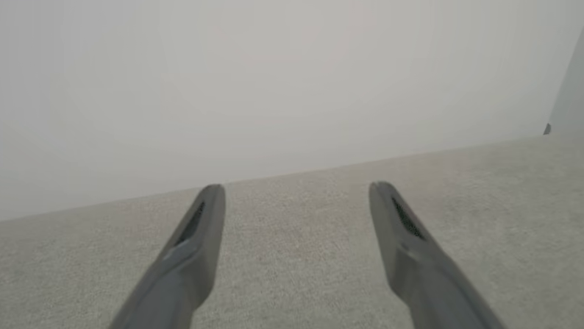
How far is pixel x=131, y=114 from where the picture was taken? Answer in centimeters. 42.5
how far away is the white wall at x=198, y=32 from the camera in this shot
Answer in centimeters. 40.2
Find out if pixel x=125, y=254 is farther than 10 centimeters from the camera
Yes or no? Yes.
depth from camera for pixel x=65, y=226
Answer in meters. 0.301
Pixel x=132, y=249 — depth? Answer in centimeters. 26.7
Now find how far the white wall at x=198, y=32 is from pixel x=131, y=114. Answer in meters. 0.124
